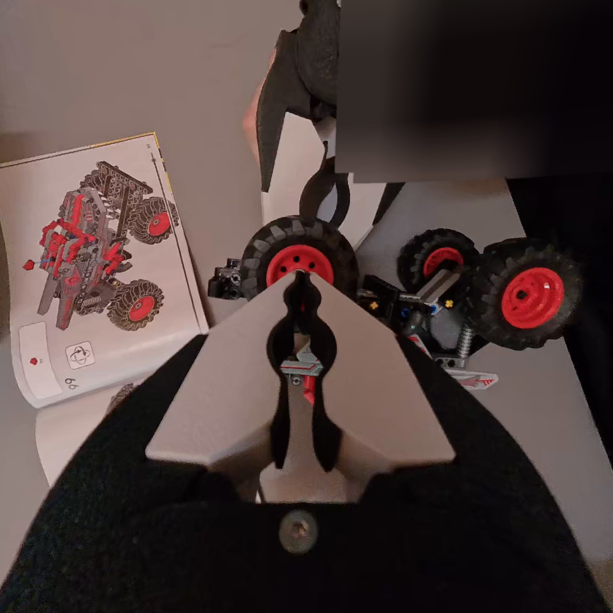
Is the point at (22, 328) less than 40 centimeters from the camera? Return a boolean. True
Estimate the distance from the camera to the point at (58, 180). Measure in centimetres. 25.2 centimeters
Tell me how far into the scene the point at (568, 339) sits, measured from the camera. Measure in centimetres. 28.5 centimeters
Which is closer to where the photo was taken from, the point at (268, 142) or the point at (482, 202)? The point at (268, 142)
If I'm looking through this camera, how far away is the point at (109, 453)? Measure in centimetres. 6.4 centimeters
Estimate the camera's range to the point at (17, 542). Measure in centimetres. 20.8 centimeters
